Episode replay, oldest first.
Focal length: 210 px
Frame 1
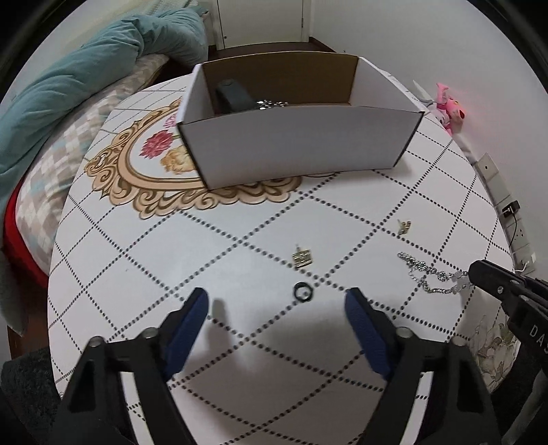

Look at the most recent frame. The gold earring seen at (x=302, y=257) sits 14.5 cm from the camera.
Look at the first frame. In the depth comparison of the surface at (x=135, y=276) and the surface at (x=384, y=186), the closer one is the surface at (x=135, y=276).
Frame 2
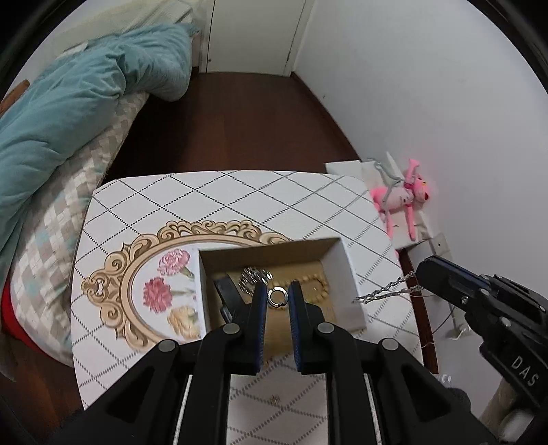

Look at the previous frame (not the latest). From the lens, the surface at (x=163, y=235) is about 15.4 cm away.
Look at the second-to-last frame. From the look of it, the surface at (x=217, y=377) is 11.1 cm from the camera.
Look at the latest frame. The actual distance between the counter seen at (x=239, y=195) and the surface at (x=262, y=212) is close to 4.8 cm.
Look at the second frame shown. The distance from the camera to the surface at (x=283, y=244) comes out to 24.4 cm.
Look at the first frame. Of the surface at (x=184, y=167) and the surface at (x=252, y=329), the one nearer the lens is the surface at (x=252, y=329).
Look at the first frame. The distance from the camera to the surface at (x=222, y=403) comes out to 10.3 cm.
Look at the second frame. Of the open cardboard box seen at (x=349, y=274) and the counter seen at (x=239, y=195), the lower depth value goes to the open cardboard box.
